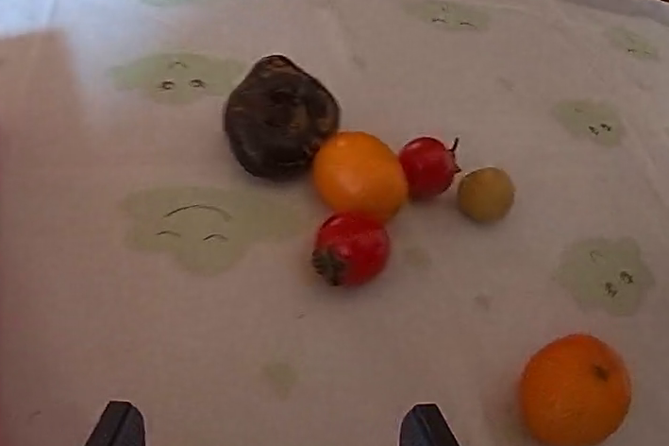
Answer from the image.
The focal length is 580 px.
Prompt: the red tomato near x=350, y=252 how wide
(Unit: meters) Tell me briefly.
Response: 0.027 m or so.

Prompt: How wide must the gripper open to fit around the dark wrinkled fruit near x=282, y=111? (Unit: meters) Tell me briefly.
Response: It measures about 0.041 m.

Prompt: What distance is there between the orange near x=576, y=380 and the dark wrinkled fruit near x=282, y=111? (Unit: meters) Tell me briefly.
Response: I'd say 0.148 m.

